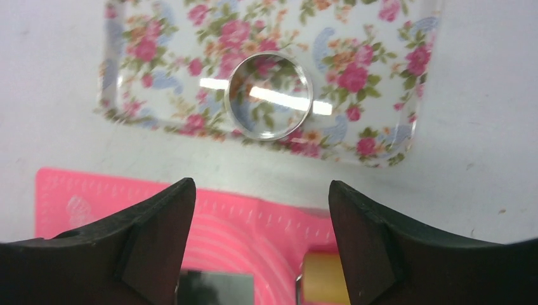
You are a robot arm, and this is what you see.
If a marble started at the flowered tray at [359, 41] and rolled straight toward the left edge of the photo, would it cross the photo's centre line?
yes
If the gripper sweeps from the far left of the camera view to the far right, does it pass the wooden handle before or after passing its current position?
after
